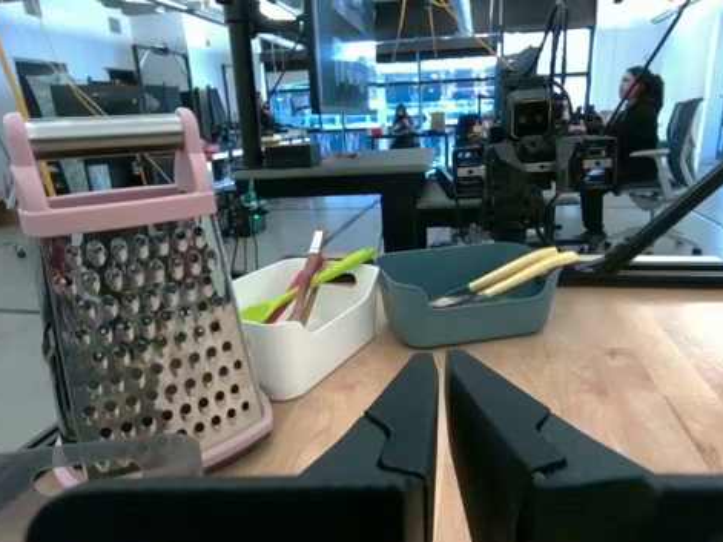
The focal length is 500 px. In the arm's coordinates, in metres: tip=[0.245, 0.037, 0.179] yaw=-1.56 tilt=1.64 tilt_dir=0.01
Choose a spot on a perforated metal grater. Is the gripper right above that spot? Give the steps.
Perforated metal grater: pixel (143, 340)
Spot straight below the gripper: below the image
Error right in the image ≈ -0.173 m
Error up in the image ≈ 0.198 m
Image right, in the arm's axes = (cos(yaw), sin(yaw)) = (cos(-1.56), sin(-1.56)) = (0.011, -1.000)
Image up, in the arm's axes = (-sin(yaw), cos(yaw)) = (1.000, 0.011)
Move = error right × image right + error up × image up = -0.173 × (0.011, -1.000) + 0.198 × (1.000, 0.011) = (0.196, 0.175) m
Target = tip + move = (0.245, 0.037) + (0.196, 0.175) = (0.441, 0.212) m
Distance to move = √(0.196² + 0.175²) = 0.263 m
Lined up (within 0.02 m)? 0.263 ≥ 0.02, so no
